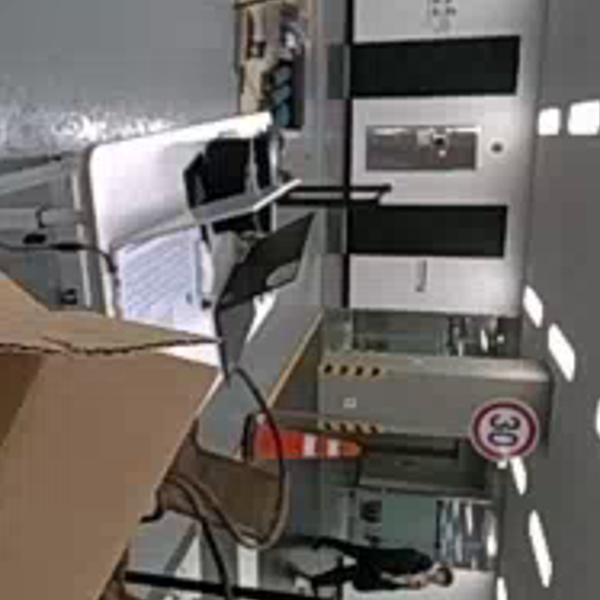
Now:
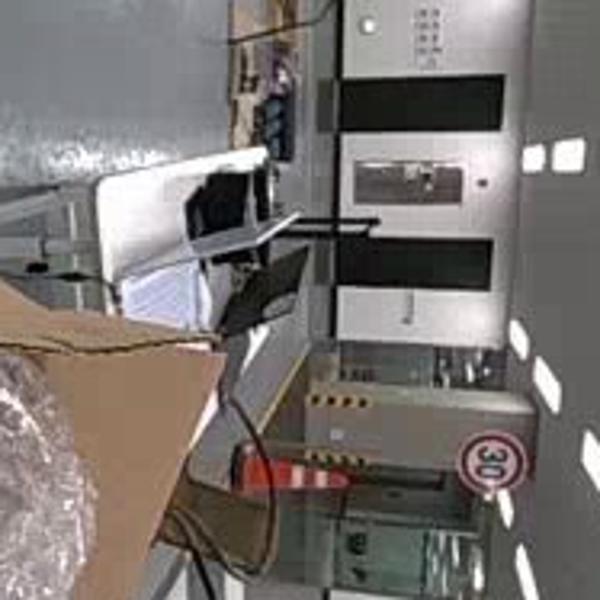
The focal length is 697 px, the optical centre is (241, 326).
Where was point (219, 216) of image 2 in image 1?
[220, 184]
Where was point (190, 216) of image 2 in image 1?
[190, 184]
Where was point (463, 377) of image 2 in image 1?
[477, 344]
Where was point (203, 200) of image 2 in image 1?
[203, 168]
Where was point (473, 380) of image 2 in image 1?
[487, 347]
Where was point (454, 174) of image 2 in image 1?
[467, 139]
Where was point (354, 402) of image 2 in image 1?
[366, 371]
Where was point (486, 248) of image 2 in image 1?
[500, 214]
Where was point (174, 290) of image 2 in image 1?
[174, 259]
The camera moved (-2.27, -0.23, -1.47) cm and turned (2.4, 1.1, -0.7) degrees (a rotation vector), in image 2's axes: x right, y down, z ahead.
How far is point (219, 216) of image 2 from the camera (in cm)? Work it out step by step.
In image 1: (220, 184)
Lens distortion: small
Without the rotation = (220, 184) rotated by (-2.4, -1.1, 0.7) degrees = (208, 214)
Parallax in x = 208 − 219 = -11 px
Pixels from centre = 208 − 241 = -33 px
Depth = (focal length × move right − pixels from centre × move ahead) ÷ parallax = (697 × (-2.27) − (-33) × (-1.47)) ÷ (-11) = (-1582.19 − 48.51) ÷ (-11) = -1630.7 ÷ (-11) = 148.2 cm
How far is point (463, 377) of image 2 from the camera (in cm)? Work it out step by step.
In image 1: (477, 344)
Lens distortion: small
Without the rotation = (477, 344) rotated by (-2.4, -1.1, 0.7) degrees = (462, 376)
Parallax in x = 462 − 463 = -1 px, too small to triangulate
Estimated depth ≈ 964.9 cm
